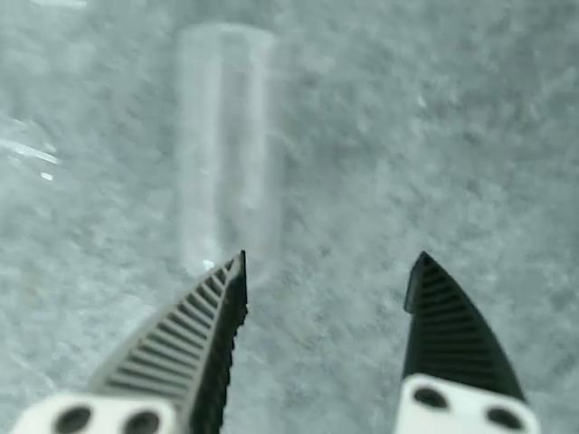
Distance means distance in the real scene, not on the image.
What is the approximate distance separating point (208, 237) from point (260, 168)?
39mm

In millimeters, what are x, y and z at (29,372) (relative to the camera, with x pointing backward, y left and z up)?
(-205, 126, -79)

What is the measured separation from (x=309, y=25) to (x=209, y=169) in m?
0.074

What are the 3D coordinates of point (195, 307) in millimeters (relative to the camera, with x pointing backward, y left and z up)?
(-105, 22, -24)

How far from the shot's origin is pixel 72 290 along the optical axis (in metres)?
0.196

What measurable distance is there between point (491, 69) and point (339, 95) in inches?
2.44

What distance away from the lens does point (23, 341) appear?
0.203 metres

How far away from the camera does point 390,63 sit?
17.1cm

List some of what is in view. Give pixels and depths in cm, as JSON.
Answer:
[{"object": "uncapped bottle", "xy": [226, 144], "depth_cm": 18.0}]

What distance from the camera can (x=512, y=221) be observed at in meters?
0.176

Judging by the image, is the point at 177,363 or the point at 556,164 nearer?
the point at 177,363

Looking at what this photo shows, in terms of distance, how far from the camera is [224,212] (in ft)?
0.605

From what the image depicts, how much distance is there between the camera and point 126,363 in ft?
0.279

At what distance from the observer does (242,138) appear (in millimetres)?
180

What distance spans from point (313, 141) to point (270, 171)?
23 mm

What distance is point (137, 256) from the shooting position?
191mm

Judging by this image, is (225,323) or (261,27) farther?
(261,27)
